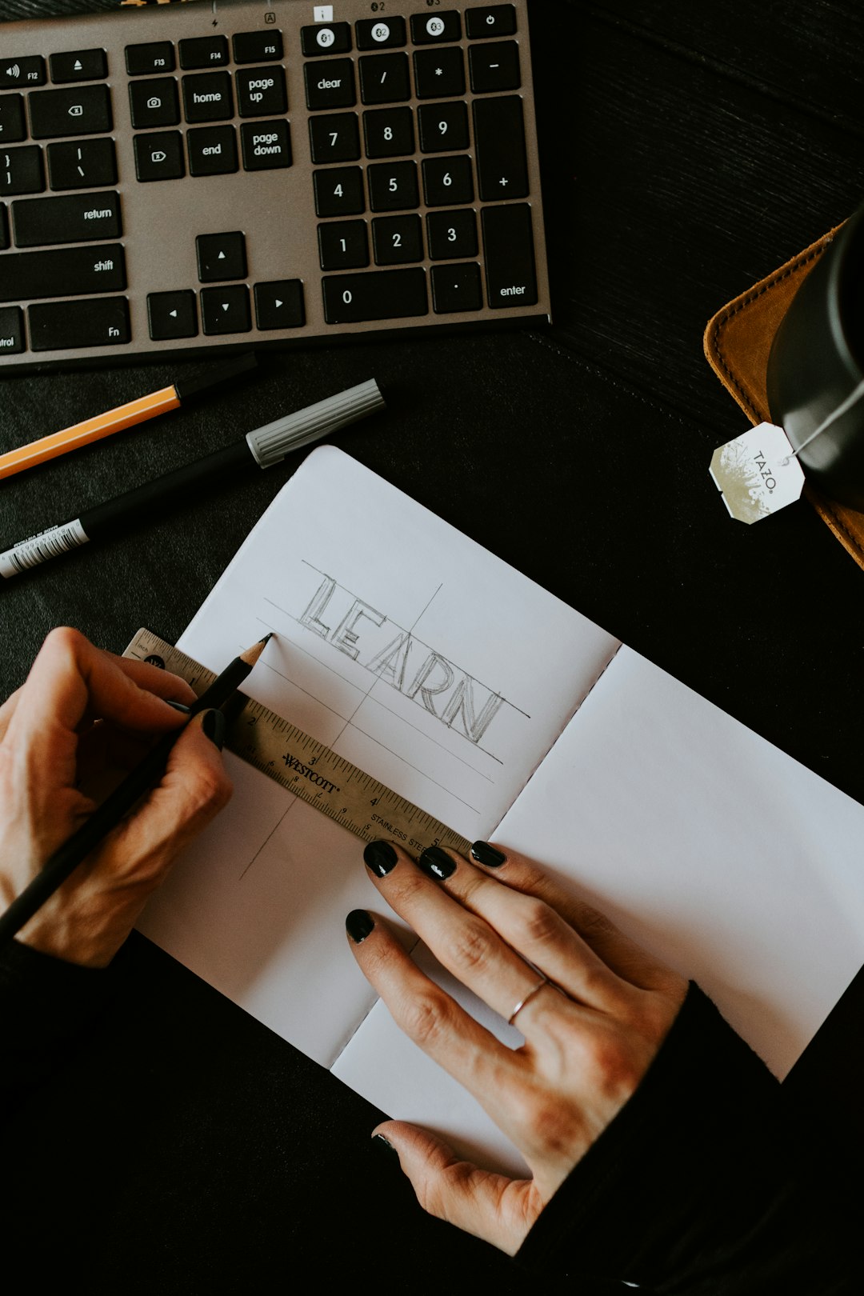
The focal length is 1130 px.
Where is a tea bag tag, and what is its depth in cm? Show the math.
Pixel: (757, 474)
Opposite edges: (740, 522), (775, 424)
Size in the image = √((775 − 740)² + (522 − 424)²) = 104 px
Physical size ≈ 3.5 cm
Distance = focal length × physical size / size in the image = 1130 × 3.5 / 104 = 38.0 cm
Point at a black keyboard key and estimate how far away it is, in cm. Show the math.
Pixel: (374, 296)
Opposite edges: (324, 301), (425, 290)
Size in the image = √((425 − 324)² + (301 − 290)²) = 102 px
Physical size ≈ 3.5 cm
Distance = focal length × physical size / size in the image = 1130 × 3.5 / 102 = 38.8 cm
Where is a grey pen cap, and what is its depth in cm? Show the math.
Pixel: (314, 422)
Opposite edges: (251, 451), (380, 392)
Size in the image = √((380 − 251)² + (451 − 392)²) = 142 px
Physical size ≈ 4.9 cm
Distance = focal length × physical size / size in the image = 1130 × 4.9 / 142 = 39.0 cm
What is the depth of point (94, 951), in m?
0.370
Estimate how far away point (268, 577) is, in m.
0.399
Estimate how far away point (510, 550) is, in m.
0.398
